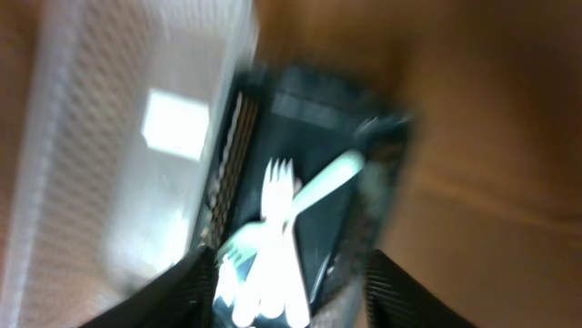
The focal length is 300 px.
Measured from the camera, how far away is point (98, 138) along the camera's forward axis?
31.1 centimetres

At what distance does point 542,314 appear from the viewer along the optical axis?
0.942ft

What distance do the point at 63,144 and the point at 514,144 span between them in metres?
0.46

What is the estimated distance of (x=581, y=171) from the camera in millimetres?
275

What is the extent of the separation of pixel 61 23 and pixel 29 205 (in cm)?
19.9

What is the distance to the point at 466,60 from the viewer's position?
0.905 ft

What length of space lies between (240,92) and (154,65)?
0.320 feet

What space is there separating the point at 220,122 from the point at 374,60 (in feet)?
0.53

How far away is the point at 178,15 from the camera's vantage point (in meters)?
0.29

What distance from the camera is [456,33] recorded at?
0.902ft

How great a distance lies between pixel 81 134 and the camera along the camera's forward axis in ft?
1.02

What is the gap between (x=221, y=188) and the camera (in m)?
0.28

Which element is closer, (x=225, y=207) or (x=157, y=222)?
(x=225, y=207)

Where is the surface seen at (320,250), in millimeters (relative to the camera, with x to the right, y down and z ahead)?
(32, 87, 293)

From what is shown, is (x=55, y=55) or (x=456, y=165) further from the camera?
(x=55, y=55)

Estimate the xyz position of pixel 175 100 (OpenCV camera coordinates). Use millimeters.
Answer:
(-115, -63, 300)

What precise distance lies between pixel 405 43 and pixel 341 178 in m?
0.14

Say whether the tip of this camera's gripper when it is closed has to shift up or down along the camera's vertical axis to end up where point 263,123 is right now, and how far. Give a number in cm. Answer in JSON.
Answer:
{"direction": "up", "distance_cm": 7.3}

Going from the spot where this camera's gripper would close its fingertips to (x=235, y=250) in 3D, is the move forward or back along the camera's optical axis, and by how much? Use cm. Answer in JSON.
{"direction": "forward", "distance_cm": 18.7}

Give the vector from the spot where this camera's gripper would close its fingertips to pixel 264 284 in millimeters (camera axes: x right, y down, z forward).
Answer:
(-23, 84, 193)

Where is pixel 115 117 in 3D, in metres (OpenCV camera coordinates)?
(-0.181, -0.048, 0.308)

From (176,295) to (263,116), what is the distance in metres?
0.23

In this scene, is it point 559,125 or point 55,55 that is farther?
point 55,55

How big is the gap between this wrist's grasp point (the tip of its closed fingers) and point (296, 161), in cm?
19.5

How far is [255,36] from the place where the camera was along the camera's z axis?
289 millimetres
